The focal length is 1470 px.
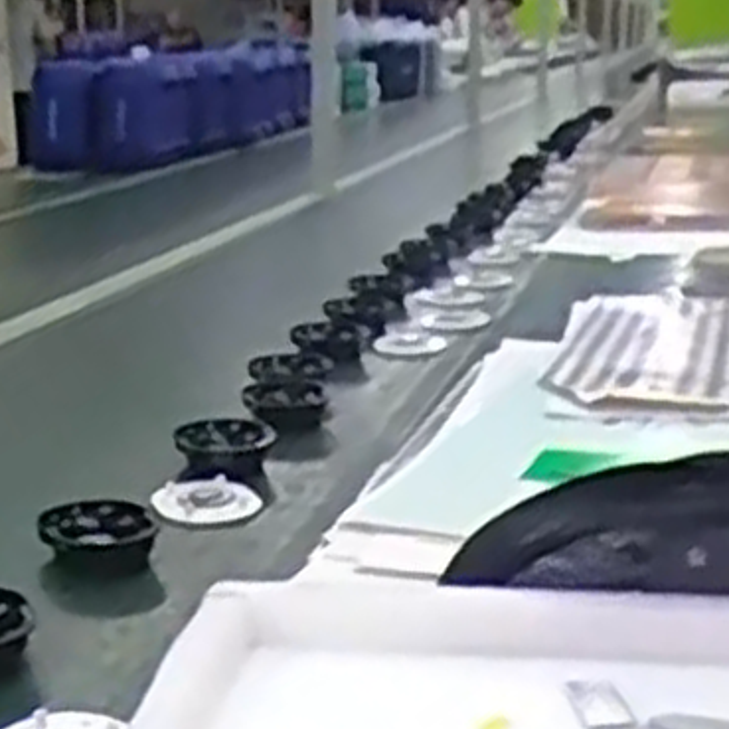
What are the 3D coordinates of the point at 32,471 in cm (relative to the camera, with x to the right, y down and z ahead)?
(-34.7, 11.0, 150.8)

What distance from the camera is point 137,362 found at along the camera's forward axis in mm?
1732

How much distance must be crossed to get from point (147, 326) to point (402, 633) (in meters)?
1.11

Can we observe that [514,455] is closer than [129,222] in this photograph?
Yes

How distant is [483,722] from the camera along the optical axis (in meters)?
0.62

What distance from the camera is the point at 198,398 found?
1.86m

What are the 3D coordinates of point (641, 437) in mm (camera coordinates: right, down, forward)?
(200, 54, 1095)

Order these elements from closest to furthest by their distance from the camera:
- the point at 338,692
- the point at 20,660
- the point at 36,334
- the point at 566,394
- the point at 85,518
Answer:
the point at 338,692 < the point at 20,660 < the point at 85,518 < the point at 566,394 < the point at 36,334

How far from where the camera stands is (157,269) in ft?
6.23

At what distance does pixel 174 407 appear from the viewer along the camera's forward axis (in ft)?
5.89

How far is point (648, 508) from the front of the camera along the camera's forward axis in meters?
0.72

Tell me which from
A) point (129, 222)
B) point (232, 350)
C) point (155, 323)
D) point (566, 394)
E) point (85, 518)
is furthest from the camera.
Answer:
point (129, 222)

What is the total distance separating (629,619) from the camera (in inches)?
27.10

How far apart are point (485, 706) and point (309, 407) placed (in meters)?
0.58

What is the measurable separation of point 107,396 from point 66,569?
2.710 ft

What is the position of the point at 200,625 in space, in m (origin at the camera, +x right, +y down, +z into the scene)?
(-0.075, 0.120, 0.666)

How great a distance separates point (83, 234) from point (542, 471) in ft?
5.78

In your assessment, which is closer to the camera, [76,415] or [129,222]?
[76,415]

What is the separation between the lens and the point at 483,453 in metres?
1.04

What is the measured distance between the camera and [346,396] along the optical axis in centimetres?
125.9

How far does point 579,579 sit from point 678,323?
2.760 feet

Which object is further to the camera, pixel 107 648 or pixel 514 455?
pixel 514 455

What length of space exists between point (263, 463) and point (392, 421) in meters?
0.18
